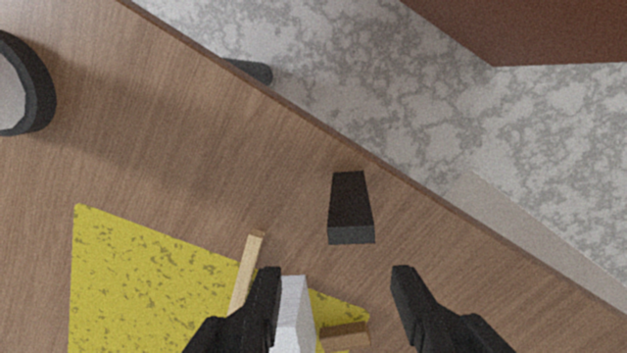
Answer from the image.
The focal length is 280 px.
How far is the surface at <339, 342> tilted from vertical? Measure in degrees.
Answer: 90
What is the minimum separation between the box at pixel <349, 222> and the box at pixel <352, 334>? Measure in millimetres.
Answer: 162
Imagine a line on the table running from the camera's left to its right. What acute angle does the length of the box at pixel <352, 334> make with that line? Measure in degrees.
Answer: 19
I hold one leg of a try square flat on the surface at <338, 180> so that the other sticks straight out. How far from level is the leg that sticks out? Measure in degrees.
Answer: 0
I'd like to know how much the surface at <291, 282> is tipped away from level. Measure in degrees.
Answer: 90
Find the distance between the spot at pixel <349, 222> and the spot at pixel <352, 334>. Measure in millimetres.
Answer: 193
